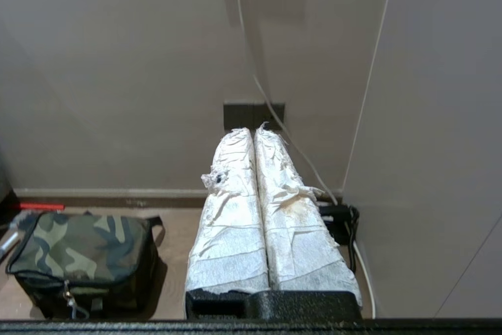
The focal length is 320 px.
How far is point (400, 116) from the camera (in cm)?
69.6
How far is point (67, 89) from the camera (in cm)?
89.7
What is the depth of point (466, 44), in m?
0.496
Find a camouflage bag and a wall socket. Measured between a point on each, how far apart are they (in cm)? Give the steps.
Camouflage bag: at (84, 259), depth: about 76.5 cm
Wall socket: at (244, 114), depth: about 91.7 cm
Offset across the image: about 54.3 cm
Depth offset = 91.7 - 76.5 = 15.2 cm
Total distance = sqrt(offset across the image^2 + depth offset^2) = sqrt(54.3^2 + 15.2^2) = 56.4 cm
